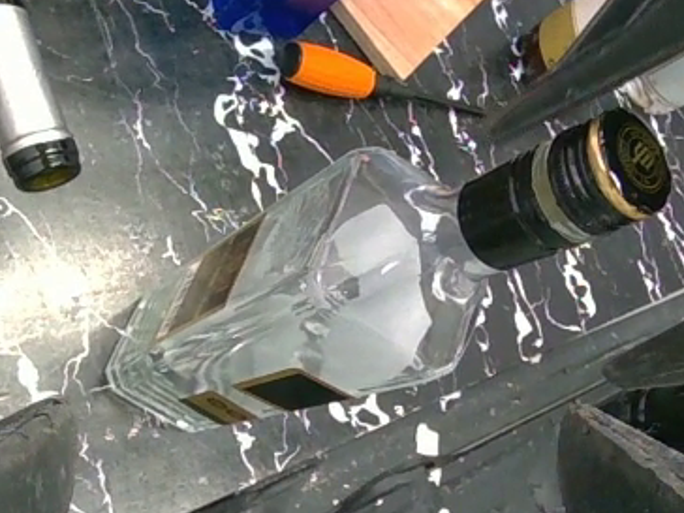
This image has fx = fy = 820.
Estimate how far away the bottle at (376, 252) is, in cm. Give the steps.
Real size: about 7.7 cm
Endpoints: (322, 173), (454, 363)
Size in pixels = sqrt((454 - 322)^2 + (363 - 173)^2) = 231 px
Depth = focal length * real size / size in pixels = 820 * 7.7 / 231 = 27.3 cm
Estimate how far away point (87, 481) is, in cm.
38.6
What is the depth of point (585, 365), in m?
0.615
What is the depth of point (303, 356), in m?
0.282
